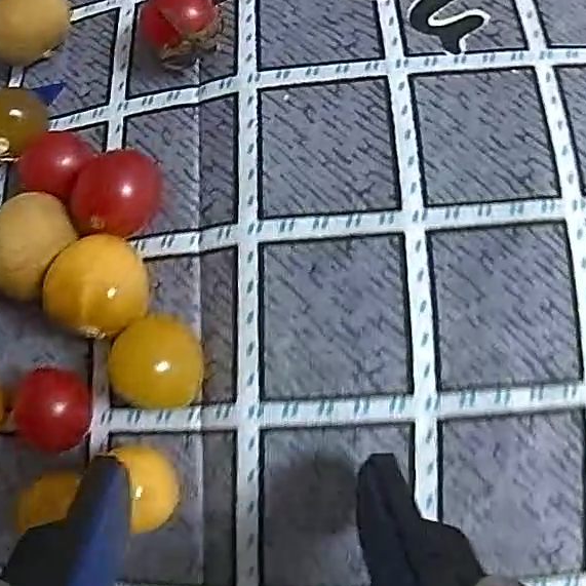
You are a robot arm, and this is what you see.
### Pretend the robot grabs the cloth at (x=572, y=232) and brings it to the red tomato at (x=121, y=186). Does the gripper carry it left or right in the frame?
Left

### Does the red tomato at (x=121, y=186) measure wider than 1 cm? Yes or no?
Yes

